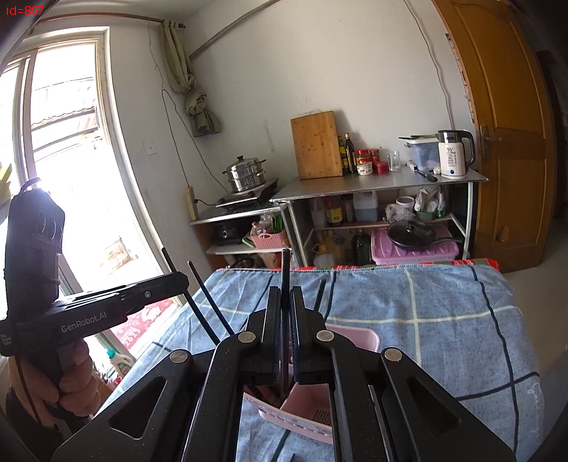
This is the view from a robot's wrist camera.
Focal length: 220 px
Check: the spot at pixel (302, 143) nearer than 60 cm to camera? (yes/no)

no

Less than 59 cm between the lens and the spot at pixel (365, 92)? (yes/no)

no

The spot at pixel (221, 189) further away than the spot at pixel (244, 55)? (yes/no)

yes

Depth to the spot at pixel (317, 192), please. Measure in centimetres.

112.3 cm

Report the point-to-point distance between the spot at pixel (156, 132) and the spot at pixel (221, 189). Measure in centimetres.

71.8 cm

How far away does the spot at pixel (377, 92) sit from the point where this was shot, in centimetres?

105.7 cm

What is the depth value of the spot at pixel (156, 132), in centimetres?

113.5 cm

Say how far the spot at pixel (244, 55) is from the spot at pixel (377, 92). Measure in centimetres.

99.6 cm

